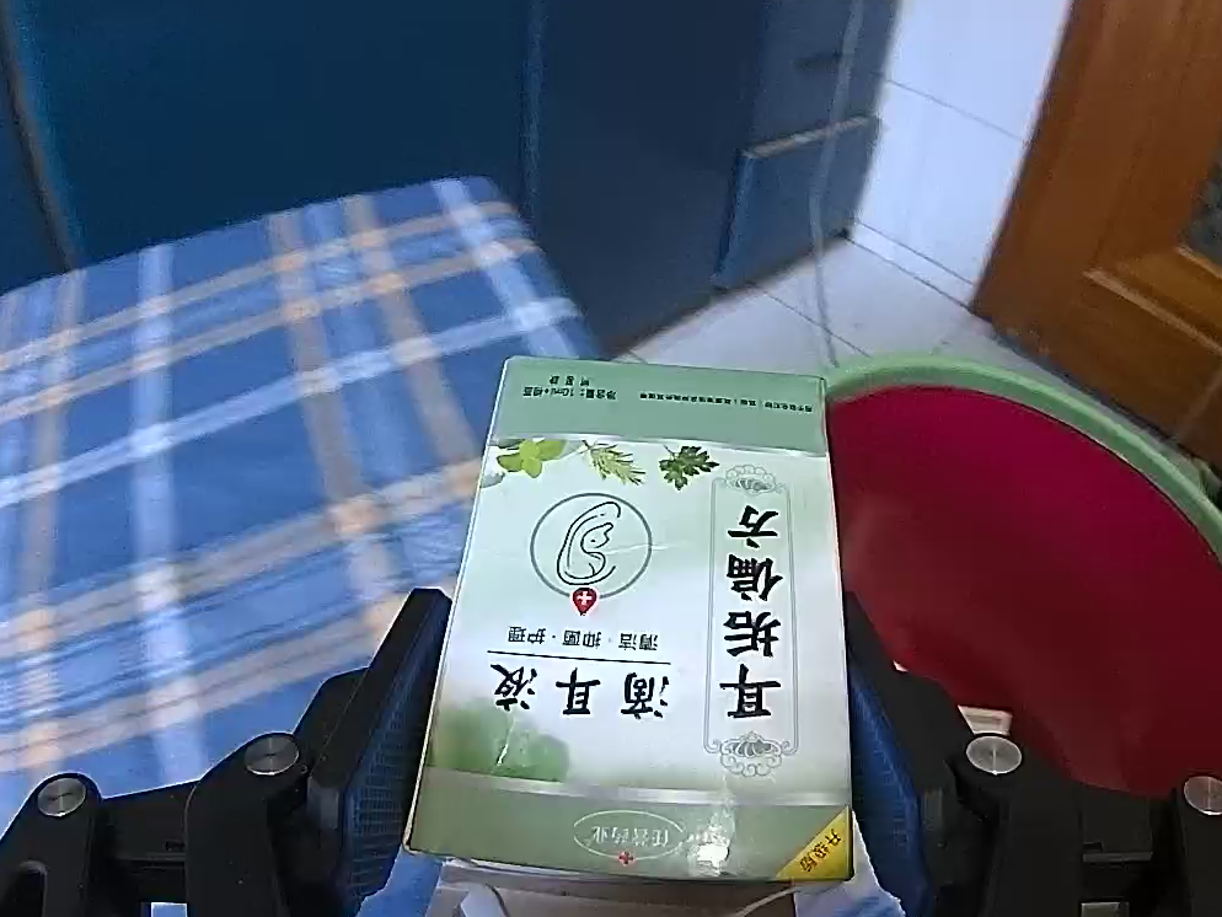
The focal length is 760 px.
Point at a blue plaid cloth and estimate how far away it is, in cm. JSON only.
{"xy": [94, 520], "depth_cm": 20.4}
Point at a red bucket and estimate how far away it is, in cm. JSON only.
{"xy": [1029, 558], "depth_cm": 36.4}
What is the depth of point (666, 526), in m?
0.111
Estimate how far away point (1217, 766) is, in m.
0.200
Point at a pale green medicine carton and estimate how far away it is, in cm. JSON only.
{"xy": [641, 703], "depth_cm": 9.3}
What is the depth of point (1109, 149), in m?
0.940
